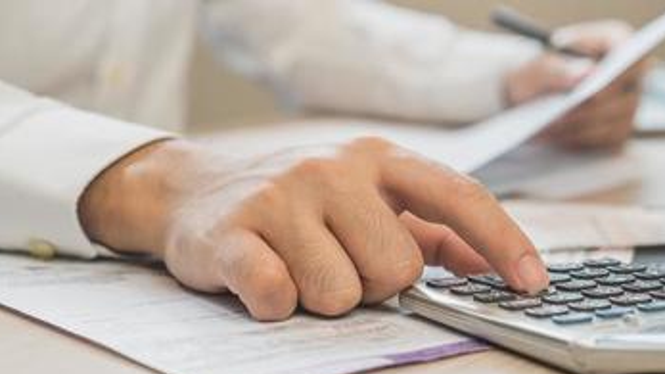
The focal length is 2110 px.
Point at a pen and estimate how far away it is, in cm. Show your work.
Location: (529, 29)
Opposite edges: (493, 10), (589, 56)
Apparent size = sqrt((589 - 493)^2 + (56 - 10)^2) = 106 px
Physical size ≈ 6.8 cm
Depth = focal length * physical size / apparent size = 2110 * 6.8 / 106 = 135.4 cm
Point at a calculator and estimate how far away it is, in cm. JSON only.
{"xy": [644, 319], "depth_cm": 66.3}
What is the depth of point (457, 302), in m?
0.700
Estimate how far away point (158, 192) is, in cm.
79.0
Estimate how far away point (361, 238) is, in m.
0.720
